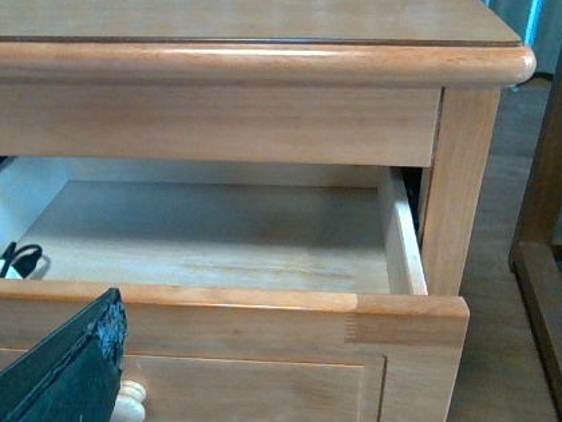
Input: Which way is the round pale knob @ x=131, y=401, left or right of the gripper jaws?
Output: Looks like left.
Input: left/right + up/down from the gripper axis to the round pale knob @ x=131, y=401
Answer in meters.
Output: It's 0.097 m left and 0.184 m down in the gripper's frame.
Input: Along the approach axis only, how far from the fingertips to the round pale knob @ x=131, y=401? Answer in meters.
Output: Around 0.118 m to go.
